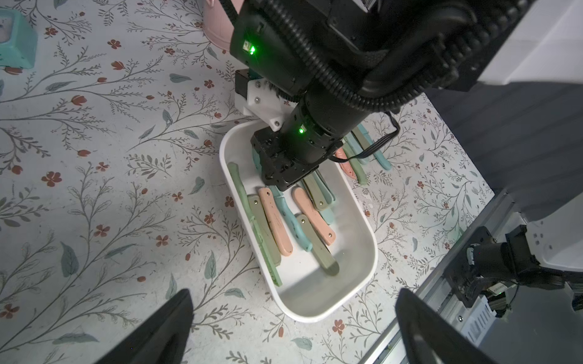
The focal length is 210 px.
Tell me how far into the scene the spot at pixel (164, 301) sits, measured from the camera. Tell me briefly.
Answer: 24 centimeters or so.
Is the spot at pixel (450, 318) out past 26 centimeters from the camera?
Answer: yes
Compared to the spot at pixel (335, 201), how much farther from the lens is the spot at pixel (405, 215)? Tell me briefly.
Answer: 9 centimeters.
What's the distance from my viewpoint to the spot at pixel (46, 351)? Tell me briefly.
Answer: 19 centimeters from the camera.
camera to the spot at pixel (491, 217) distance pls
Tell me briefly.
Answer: The camera is 52 centimeters from the spot at pixel (491, 217).
